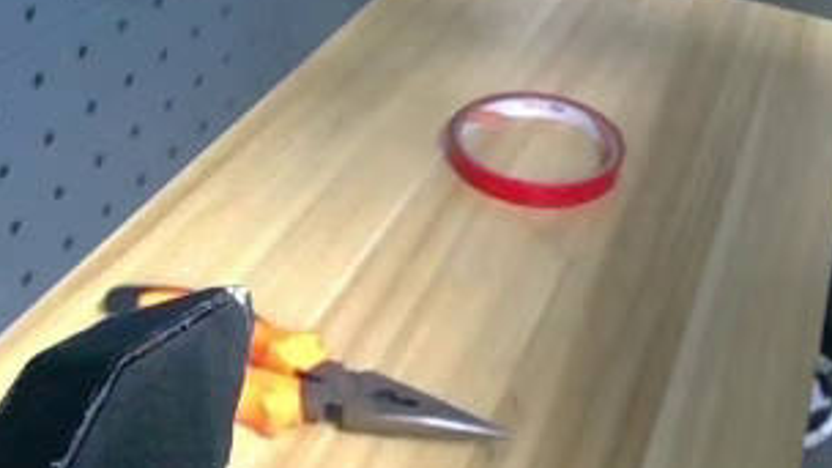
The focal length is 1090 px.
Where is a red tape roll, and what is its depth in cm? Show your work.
Location: (491, 110)
Opposite edges: (447, 150), (625, 150)
Size in the image = 625 − 447 = 178 px
Actual size ≈ 8.6 cm
Distance from the camera = focal length × actual size ÷ size in the image = 1090 × 8.6 ÷ 178 = 52.7 cm
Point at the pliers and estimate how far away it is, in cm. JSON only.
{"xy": [294, 384], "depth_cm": 36.8}
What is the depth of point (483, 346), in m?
0.407
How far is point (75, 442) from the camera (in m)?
0.069
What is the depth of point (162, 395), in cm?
8.3
